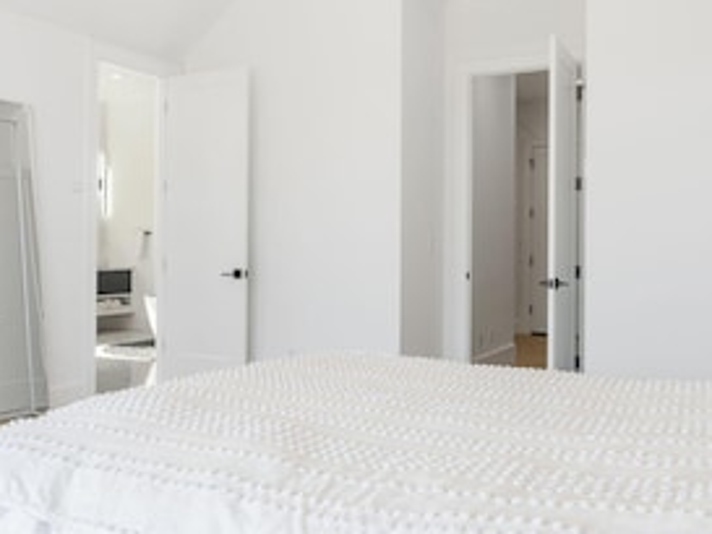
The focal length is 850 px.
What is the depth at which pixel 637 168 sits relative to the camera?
14.5 ft

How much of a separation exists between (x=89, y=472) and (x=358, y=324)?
3.74 metres

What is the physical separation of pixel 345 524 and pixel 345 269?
3981mm

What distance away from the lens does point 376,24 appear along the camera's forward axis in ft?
16.8

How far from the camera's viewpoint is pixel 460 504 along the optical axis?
51.9 inches

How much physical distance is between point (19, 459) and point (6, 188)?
333 centimetres

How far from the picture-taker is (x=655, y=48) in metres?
4.37

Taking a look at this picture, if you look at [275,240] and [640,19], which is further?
[275,240]

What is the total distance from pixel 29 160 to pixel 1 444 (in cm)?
341

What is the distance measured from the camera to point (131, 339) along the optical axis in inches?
321

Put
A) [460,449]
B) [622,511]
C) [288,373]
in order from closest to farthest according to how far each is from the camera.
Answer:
1. [622,511]
2. [460,449]
3. [288,373]

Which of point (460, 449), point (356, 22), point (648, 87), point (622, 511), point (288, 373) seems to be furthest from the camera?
point (356, 22)

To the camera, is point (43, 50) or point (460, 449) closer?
point (460, 449)

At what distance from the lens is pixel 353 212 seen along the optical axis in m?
5.20

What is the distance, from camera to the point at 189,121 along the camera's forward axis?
564 cm

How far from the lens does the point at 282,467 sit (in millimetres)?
1467

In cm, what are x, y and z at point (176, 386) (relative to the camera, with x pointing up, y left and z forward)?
(-30, 46, 211)

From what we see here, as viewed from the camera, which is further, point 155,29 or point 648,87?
point 155,29

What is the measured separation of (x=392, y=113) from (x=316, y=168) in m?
0.61

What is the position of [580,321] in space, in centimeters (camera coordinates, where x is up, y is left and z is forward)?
(-30, -123, 481)

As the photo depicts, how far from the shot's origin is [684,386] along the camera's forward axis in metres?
2.48

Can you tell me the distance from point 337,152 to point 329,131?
15cm

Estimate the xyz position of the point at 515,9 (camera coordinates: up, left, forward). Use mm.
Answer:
(1640, -996, 5439)
